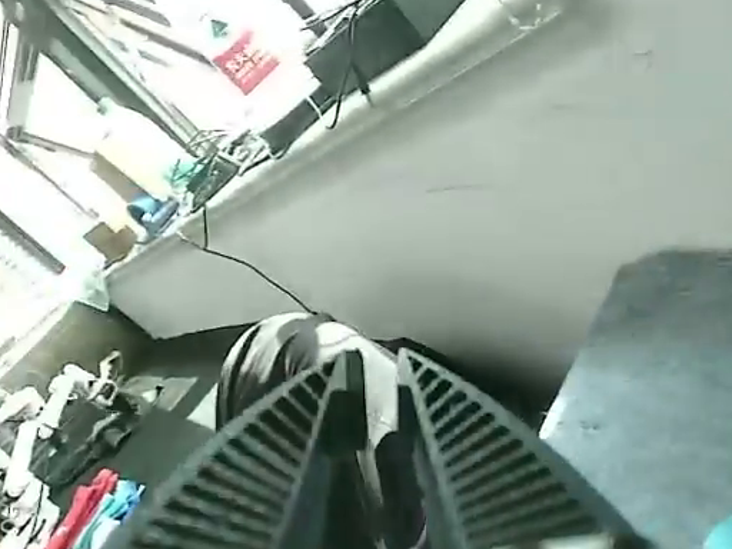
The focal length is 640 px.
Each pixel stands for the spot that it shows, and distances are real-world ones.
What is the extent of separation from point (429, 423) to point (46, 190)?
2111 mm

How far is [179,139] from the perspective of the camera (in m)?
1.419

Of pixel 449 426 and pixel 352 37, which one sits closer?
pixel 449 426

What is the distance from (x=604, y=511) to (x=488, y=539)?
0.016 metres

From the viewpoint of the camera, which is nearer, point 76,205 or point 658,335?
point 658,335

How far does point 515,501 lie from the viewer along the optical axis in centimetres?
8.9

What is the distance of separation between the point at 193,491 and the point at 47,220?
2086 mm

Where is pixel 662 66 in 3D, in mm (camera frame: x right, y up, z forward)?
(206, 145, 437)

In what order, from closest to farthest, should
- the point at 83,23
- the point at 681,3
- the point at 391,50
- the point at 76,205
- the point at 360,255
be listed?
the point at 681,3 < the point at 391,50 < the point at 360,255 < the point at 83,23 < the point at 76,205

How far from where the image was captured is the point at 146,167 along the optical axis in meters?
1.442

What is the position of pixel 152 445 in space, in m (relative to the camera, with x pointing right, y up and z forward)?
(-0.415, -0.332, 1.297)

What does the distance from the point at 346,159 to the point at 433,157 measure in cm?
12.7

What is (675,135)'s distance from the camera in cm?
47.3

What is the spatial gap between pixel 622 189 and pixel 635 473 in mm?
238

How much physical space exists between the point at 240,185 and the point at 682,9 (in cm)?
65.5

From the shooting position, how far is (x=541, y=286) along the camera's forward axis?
27.76 inches

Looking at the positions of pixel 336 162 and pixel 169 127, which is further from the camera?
pixel 169 127

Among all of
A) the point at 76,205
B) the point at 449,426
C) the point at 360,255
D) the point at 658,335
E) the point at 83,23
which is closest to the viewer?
the point at 449,426

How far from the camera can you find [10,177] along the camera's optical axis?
1943mm

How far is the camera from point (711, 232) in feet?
1.701

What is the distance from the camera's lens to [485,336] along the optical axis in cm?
85.1

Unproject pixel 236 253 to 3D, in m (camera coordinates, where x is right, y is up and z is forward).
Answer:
(-0.223, 0.036, 1.129)

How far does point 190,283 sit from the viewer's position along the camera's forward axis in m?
1.368
